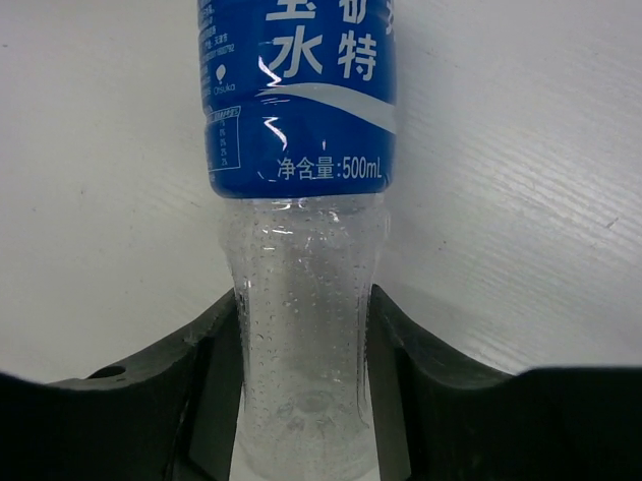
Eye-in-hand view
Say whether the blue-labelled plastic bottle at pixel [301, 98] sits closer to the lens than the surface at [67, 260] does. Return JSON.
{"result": true}
